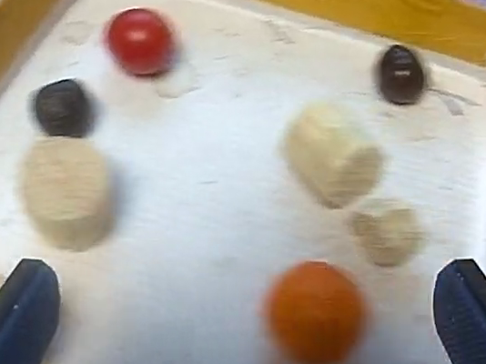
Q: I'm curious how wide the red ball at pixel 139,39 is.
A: 0.027 meters
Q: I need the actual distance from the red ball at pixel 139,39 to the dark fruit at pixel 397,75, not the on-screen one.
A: 0.115 meters
